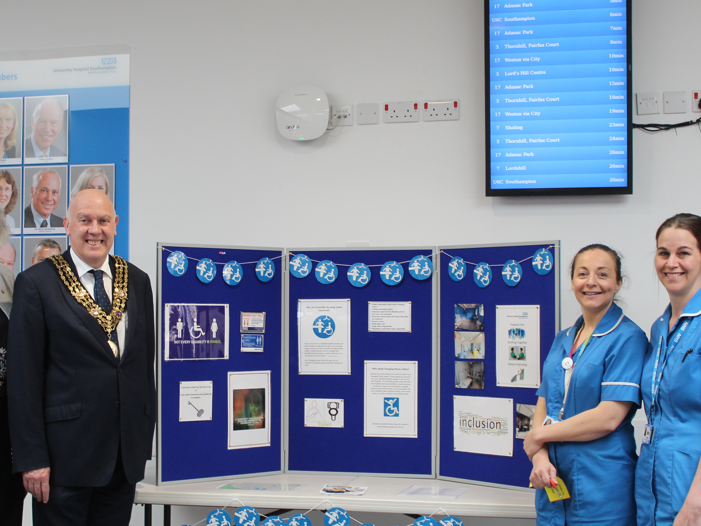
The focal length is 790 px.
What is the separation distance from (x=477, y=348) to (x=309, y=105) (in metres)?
1.18

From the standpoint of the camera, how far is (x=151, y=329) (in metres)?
2.61

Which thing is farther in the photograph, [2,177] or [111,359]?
[2,177]

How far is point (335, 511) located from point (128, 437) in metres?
0.70

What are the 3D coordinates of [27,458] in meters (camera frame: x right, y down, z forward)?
(-0.96, 0.58, 2.26)

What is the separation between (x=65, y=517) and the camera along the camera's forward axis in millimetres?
2310

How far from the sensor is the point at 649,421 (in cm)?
214

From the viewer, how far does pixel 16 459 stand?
89.1 inches

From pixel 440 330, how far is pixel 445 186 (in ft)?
2.05

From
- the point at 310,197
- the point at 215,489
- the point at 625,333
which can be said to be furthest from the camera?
the point at 310,197

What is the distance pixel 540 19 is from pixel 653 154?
0.67 meters

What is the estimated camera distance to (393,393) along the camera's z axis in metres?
2.94

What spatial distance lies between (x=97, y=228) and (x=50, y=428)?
63 centimetres

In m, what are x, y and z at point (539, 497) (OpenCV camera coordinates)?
(0.54, 0.68, 2.30)

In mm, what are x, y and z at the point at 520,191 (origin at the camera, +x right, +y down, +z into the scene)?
(644, -270, 3094)

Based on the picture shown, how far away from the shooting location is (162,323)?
2.74m

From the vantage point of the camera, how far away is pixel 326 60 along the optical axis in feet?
10.8

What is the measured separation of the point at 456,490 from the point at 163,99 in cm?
198

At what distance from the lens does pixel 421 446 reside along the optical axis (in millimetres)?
2914

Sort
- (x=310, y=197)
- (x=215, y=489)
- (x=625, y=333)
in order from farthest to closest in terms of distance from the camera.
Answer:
(x=310, y=197), (x=215, y=489), (x=625, y=333)

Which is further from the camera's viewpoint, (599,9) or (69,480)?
(599,9)

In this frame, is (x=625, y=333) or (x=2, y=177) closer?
(x=625, y=333)

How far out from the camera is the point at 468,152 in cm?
321
